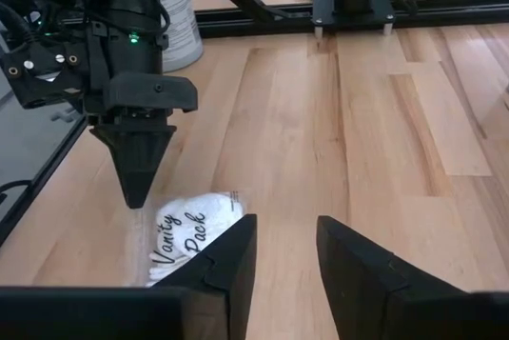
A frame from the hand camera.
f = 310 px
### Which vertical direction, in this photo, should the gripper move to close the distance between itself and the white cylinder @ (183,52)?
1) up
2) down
1

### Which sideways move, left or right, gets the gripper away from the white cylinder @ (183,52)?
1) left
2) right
2

